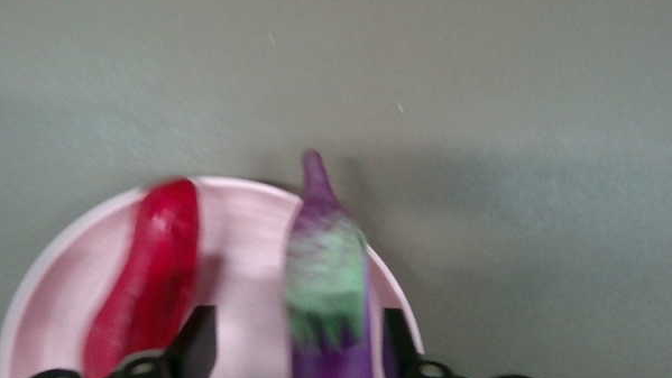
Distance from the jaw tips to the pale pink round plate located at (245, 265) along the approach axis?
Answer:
2.3 in
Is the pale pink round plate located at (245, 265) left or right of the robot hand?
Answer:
left
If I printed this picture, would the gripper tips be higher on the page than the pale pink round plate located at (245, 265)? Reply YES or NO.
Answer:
NO
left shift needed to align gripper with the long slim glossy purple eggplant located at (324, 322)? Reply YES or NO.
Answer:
NO
